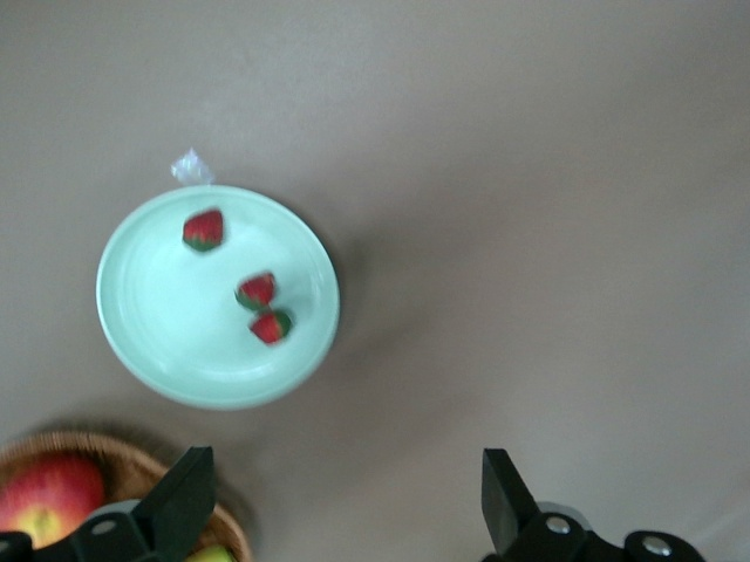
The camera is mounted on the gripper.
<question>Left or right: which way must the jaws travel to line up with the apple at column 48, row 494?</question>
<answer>Left</answer>
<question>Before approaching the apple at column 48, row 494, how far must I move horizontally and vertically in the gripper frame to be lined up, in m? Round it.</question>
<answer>0.26 m to the left, 0.13 m down</answer>
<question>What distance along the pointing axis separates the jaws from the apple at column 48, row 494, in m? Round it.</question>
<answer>0.20 m</answer>
